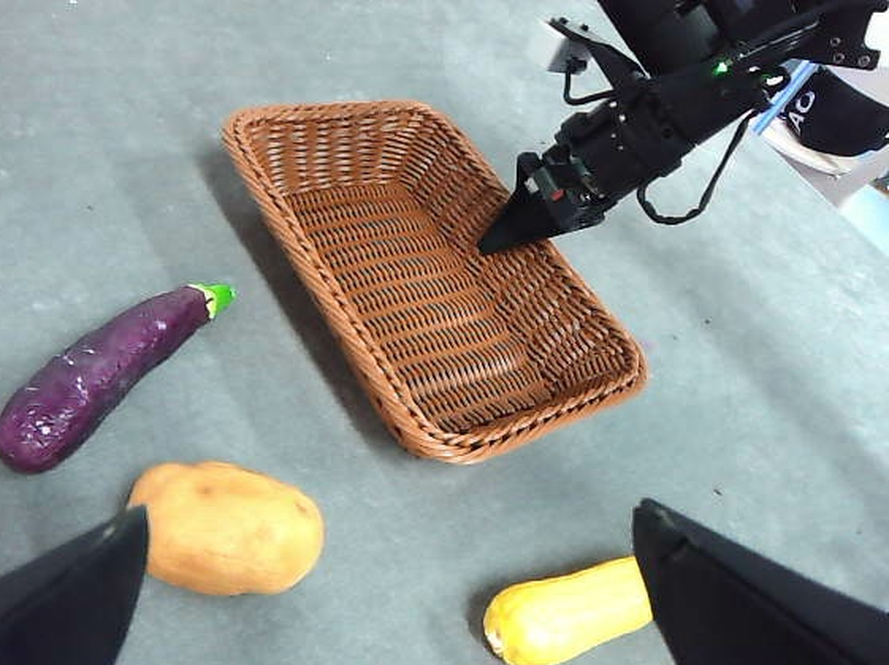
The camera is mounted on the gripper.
Moving sideways at a steady speed, the potato would exit the picture slowest by heading which way, left or right? Answer in JSON.
=> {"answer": "right"}
Imagine wiping the image blank with a sideways stroke beginning at the left border. Does the purple eggplant vanish ahead of the centre point? Answer in JSON.
=> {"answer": "yes"}
To push the potato away from the purple eggplant, should I put my hand on the left or right side of the potato, as seen from the camera? Answer in JSON.
=> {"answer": "left"}
Counting pixel rows from the top of the image, which of the purple eggplant or the potato has the higher row index? Answer in JSON.
=> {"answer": "the potato"}
